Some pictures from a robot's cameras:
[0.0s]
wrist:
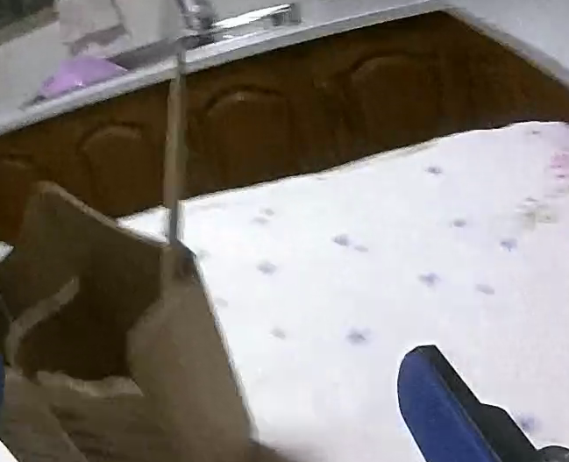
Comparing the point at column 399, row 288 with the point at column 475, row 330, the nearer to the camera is the point at column 475, row 330.
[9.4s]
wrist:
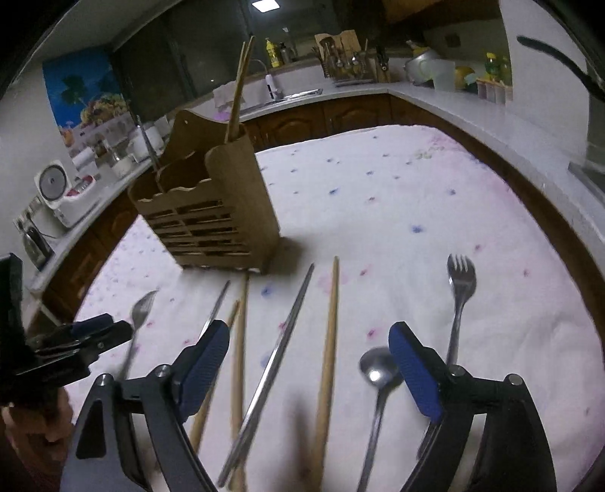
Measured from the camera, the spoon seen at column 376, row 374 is 14.8cm away.
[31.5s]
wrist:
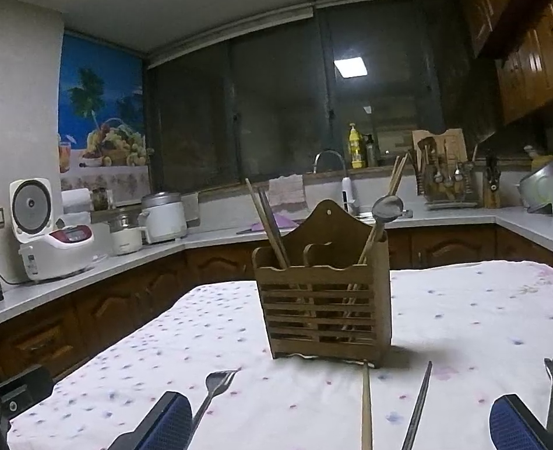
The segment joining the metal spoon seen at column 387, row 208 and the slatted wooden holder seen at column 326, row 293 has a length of 11.4cm.
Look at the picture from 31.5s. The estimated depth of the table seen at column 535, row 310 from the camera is 40.6cm.
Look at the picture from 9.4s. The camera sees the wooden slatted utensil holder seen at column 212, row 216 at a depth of 20.6cm.
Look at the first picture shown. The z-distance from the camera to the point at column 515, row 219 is 43.7cm.
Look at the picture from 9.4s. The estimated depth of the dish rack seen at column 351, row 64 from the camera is 106.4cm.
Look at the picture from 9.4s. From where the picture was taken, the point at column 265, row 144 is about 118.0cm away.
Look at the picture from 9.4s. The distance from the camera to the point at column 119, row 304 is 27.7cm.
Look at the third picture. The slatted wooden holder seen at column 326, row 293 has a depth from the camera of 38.4cm.
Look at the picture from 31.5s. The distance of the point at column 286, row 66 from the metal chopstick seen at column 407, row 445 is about 238.7cm.
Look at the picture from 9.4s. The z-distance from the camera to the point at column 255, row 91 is 137.1cm.
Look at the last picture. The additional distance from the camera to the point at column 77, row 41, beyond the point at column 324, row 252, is 146.7cm.
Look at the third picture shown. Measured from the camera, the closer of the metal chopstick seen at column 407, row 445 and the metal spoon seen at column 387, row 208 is the metal chopstick.
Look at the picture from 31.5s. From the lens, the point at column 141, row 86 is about 254.9cm away.
